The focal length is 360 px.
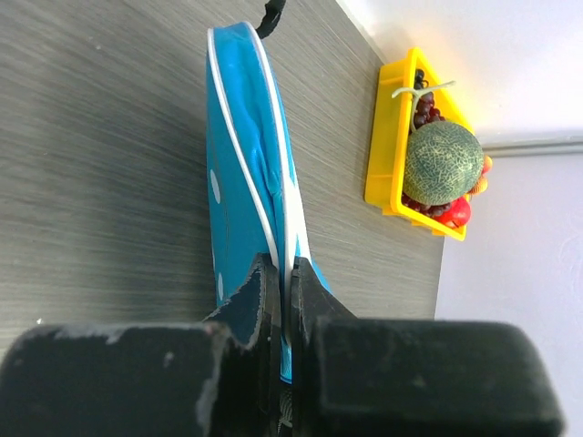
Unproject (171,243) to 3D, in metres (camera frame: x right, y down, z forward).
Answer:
(-0.099, 0.019, 0.294)

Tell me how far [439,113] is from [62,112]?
590 millimetres

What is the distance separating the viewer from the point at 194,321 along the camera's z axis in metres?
0.315

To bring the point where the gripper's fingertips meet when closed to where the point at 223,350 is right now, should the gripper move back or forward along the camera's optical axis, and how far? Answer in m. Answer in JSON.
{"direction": "back", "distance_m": 0.110}

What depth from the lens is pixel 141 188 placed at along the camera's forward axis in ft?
0.893

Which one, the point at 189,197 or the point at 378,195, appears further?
the point at 378,195

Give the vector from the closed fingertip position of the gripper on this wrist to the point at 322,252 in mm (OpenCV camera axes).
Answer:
(43, 23, 314)

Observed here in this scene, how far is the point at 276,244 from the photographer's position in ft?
0.432

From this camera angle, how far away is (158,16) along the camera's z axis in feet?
0.902

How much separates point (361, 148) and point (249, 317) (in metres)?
0.475

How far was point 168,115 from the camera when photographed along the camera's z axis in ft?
0.940

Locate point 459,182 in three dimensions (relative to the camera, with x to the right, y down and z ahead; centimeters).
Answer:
(22.3, -5.1, 47.6)

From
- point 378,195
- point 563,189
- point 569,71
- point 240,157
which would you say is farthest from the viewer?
point 563,189

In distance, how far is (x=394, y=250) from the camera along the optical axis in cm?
63.8

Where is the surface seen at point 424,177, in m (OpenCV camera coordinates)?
(0.180, -0.059, 0.485)

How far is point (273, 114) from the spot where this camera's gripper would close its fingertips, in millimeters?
61

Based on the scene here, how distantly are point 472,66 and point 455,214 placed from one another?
0.893ft

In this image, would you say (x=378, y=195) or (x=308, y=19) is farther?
(x=378, y=195)

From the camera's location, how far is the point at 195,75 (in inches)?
11.94

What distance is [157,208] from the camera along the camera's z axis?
0.283 m

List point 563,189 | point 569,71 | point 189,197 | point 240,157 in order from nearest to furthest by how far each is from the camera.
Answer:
1. point 240,157
2. point 189,197
3. point 569,71
4. point 563,189

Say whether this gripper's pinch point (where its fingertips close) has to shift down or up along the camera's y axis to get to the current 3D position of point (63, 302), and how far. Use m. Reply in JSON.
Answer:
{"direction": "down", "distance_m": 0.036}

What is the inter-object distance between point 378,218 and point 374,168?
91mm

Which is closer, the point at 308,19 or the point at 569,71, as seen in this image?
the point at 308,19

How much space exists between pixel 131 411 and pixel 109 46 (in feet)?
0.929

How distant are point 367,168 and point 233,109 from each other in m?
0.425

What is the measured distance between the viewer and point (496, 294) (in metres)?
0.797
